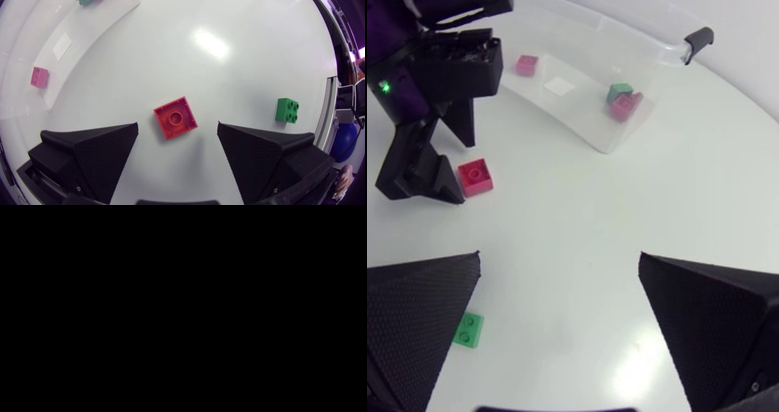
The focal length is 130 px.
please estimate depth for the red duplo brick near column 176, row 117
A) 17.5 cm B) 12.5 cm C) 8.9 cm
B
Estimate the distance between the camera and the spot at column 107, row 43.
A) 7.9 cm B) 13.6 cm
B
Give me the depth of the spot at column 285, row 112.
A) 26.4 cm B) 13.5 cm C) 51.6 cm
B
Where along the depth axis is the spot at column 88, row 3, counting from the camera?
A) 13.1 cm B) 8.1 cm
A
